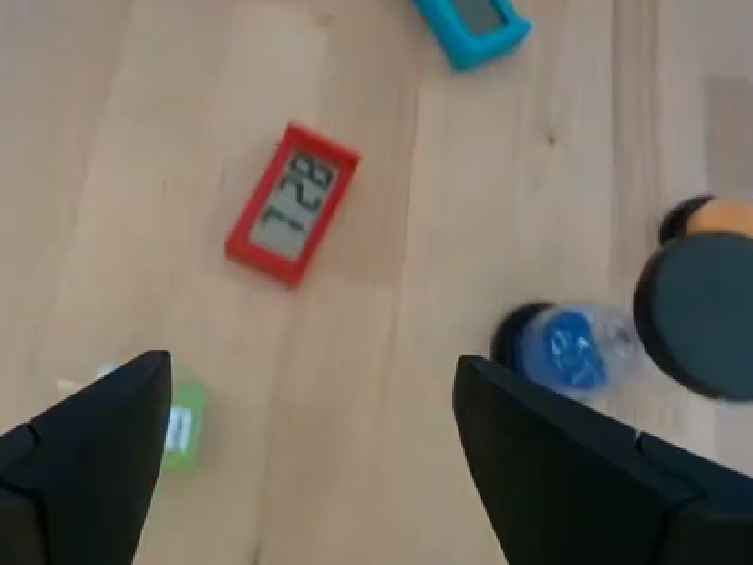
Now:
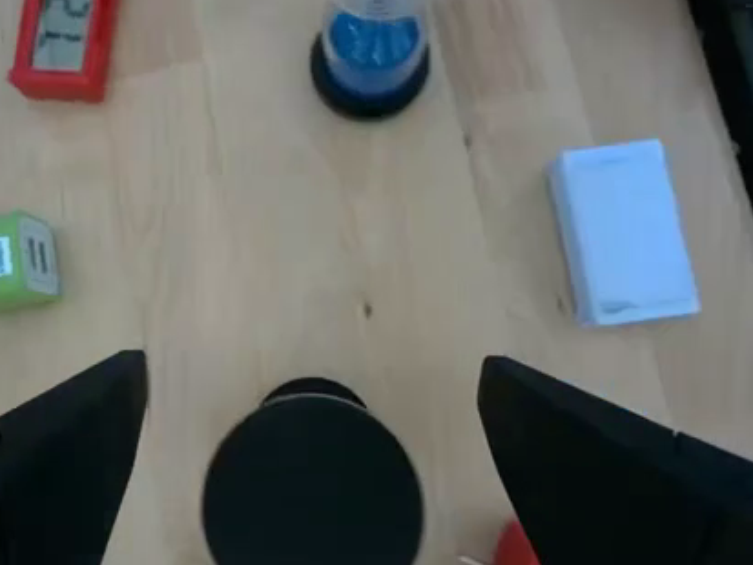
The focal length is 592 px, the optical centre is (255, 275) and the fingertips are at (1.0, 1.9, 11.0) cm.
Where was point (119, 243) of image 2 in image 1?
[267, 431]
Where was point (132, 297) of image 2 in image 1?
[260, 486]
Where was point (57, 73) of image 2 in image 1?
[270, 253]
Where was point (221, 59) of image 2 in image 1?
[416, 291]
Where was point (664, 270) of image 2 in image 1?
out of view
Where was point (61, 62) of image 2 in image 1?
[276, 243]
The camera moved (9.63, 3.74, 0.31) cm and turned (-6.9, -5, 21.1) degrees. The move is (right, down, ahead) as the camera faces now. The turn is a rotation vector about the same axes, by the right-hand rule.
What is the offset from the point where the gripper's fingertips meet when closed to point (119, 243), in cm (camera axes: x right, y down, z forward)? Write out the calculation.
Same point in image 1: (267, 431)
Lens distortion: small
Without the rotation = (267, 431) rotated by (6.9, 5, -21.1) degrees = (359, 336)
Shift in x = 359 − 119 = 240 px
Pixels from centre = 359 − 255 = 104 px
Depth = (focal length × move right − pixels from centre × move ahead) ÷ shift = (592 × 9.63 − 104 × 0.31) ÷ 240 = (5700.96 − 32.24) ÷ 240 = 5668.72 ÷ 240 = 23.6 cm
Right of the camera = (x − centre x) × depth ÷ focal length = (119 − 255) × 23.6 ÷ 592 = -5.4 cm
Down from the camera = (y − centre y) × depth ÷ focal length = (243 − 275) × 23.6 ÷ 592 = -1.3 cm
From the fingertips = (right, down, depth) − fingertips = (-5.4, -1.3, 23.6) − (1.0, 1.9, 11.0) = (-6.4, -3.2, 12.6) cm
Between the fingers? no
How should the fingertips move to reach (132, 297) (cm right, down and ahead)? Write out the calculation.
Same point in image 1: (260, 486)
Lens distortion: small
Without the rotation = (260, 486) rotated by (6.9, 5, -21.1) degrees = (371, 387)
Shift in x = 371 − 132 = 239 px
Pixels from centre = 371 − 255 = 116 px
Depth = (focal length × move right − pixels from centre × move ahead) ÷ shift = (592 × 9.63 − 116 × 0.31) ÷ 239 = (5700.96 − 35.96) ÷ 239 = 5665 ÷ 239 = 23.7 cm
Right of the camera = (x − centre x) × depth ÷ focal length = (132 − 255) × 23.7 ÷ 592 = -4.9 cm
Down from the camera = (y − centre y) × depth ÷ focal length = (297 − 275) × 23.7 ÷ 592 = 0.9 cm
From the fingertips = (right, down, depth) − fingertips = (-4.9, 0.9, 23.7) − (1.0, 1.9, 11.0) = (-5.9, -1.0, 12.7) cm
Between the fingers? no
